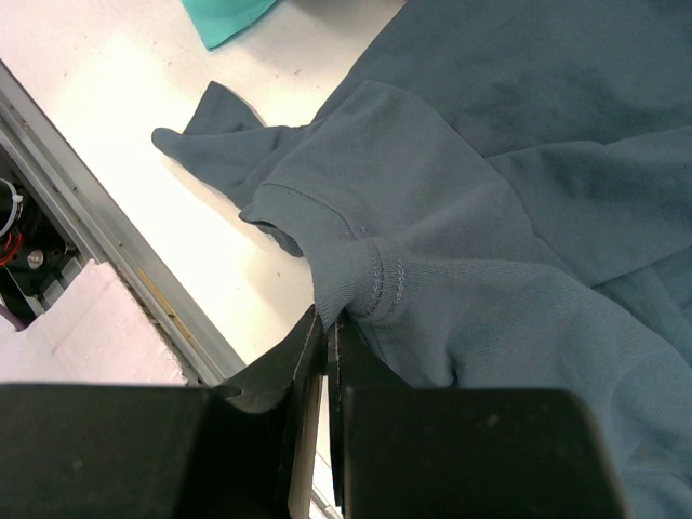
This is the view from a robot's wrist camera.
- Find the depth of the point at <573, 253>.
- 10.2 in
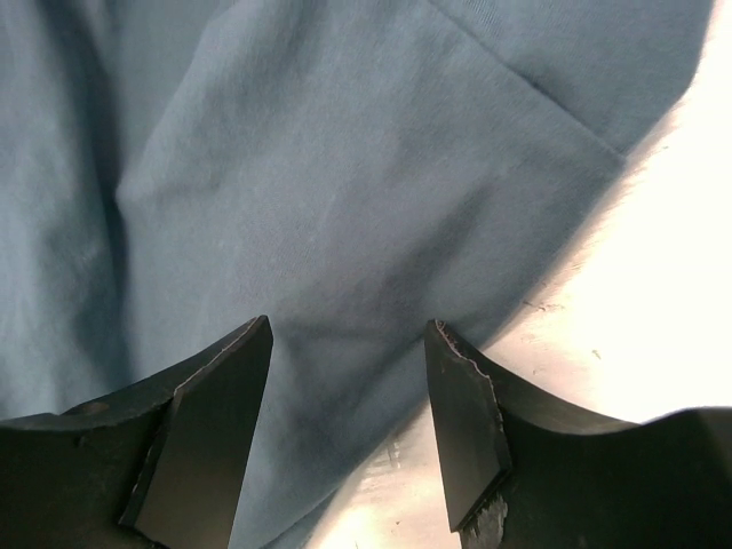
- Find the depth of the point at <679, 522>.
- 1.6 in
